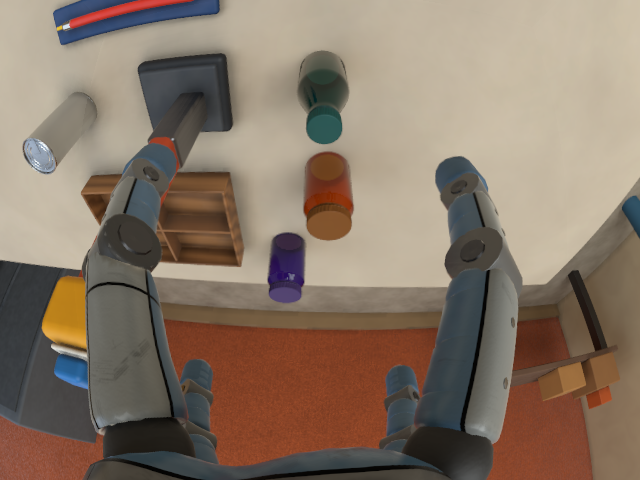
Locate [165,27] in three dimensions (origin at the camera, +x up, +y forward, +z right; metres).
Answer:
(0.279, 0.313, -0.203)

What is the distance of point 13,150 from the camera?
1.385 ft

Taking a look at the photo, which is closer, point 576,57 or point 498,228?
point 498,228

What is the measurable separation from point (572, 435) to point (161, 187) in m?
3.793

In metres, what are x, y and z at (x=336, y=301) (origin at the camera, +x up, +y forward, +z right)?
(-0.518, 2.619, 0.139)

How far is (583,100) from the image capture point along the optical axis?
36.8 centimetres

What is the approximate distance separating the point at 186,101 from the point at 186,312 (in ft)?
8.811

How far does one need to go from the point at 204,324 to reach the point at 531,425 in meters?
3.243

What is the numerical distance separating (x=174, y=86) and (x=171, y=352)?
2670 mm

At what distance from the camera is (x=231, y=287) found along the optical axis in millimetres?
2439

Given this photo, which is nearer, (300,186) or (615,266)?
(300,186)

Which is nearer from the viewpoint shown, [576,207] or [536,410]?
[576,207]

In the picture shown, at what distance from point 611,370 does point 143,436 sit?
3014 millimetres

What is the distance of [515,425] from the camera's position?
2155 mm

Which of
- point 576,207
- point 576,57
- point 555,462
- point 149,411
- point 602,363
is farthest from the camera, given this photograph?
point 555,462

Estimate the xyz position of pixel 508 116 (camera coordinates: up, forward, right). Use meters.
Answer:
(0.199, 0.418, 0.304)

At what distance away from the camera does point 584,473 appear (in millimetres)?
1718

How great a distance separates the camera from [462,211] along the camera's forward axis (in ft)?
0.245

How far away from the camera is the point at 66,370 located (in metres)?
0.148

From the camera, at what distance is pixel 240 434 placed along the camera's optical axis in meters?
2.095

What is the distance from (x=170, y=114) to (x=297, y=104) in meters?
0.181

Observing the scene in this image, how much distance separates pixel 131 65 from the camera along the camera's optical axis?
34.8 centimetres

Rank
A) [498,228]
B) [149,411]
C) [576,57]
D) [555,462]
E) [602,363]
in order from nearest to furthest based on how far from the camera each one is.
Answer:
1. [149,411]
2. [498,228]
3. [576,57]
4. [602,363]
5. [555,462]
